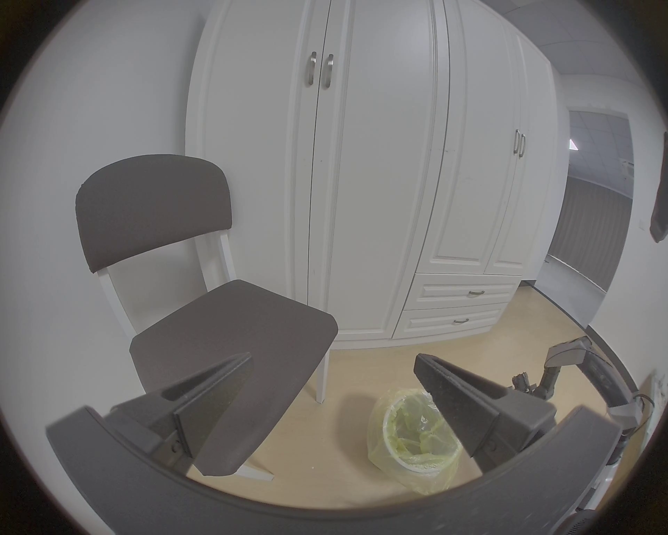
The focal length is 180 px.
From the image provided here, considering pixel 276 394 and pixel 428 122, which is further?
pixel 428 122

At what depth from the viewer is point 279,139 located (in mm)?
411

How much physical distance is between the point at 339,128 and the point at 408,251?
1.477ft

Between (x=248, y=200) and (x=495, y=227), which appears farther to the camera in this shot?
(x=495, y=227)

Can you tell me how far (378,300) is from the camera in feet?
2.286

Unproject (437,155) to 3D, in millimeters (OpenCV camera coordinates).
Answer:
(327, -353, 456)

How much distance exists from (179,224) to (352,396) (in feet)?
2.639

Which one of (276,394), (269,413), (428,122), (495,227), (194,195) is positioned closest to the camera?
(269,413)

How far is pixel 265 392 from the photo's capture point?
0.243m

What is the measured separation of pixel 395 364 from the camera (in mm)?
772

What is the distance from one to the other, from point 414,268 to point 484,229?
353 mm

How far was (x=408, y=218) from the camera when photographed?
1.802 ft

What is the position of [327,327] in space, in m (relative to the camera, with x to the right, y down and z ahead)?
(-0.012, 0.131, 0.392)

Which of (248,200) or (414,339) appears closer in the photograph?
(248,200)

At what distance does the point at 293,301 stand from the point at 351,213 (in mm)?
306

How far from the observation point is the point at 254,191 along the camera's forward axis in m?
0.468

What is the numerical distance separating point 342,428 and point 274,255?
25.55 inches

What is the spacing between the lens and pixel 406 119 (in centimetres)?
40.3

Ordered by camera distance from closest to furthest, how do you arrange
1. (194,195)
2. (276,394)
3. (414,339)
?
(276,394) → (194,195) → (414,339)

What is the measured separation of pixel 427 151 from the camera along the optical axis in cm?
45.0

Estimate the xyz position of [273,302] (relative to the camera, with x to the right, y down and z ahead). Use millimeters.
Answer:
(-153, 87, 445)

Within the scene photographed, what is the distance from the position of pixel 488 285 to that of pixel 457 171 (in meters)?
0.600

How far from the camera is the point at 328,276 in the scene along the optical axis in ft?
2.050
